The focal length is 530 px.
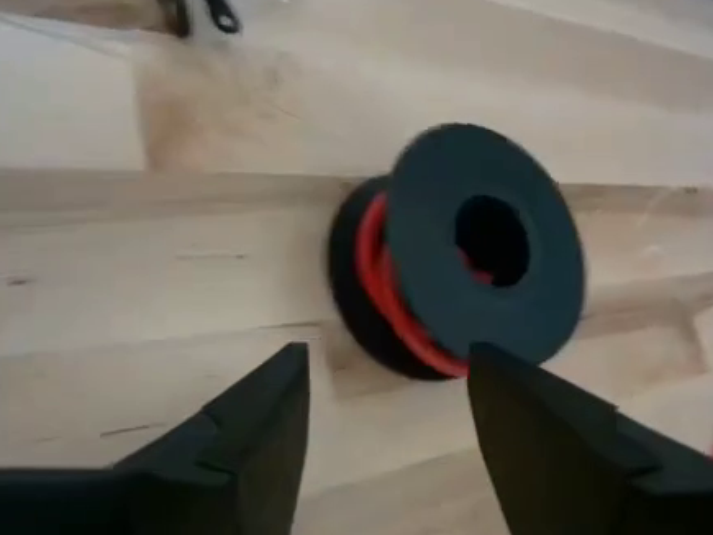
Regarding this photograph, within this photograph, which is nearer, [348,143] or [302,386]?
[302,386]

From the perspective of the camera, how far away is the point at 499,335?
0.418 ft

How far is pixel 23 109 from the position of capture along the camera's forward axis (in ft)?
0.412

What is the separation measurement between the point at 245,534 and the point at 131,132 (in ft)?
0.370

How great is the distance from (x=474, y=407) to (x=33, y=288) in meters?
0.098

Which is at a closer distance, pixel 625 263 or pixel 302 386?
pixel 302 386

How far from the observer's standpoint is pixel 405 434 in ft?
0.503

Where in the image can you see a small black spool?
[463, 251]

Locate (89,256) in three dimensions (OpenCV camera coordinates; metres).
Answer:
(-0.064, -0.003, 0.124)

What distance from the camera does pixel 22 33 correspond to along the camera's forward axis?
0.429 feet

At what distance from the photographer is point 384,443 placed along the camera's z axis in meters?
0.149

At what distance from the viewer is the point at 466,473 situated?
16.0cm

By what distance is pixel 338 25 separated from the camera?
190 millimetres

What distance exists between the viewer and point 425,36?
0.212 metres

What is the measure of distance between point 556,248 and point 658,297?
12.2 cm

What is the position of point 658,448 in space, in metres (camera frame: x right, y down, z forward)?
(0.035, 0.021, 0.063)

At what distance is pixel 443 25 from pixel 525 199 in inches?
4.35

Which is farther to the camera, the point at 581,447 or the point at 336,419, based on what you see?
the point at 336,419
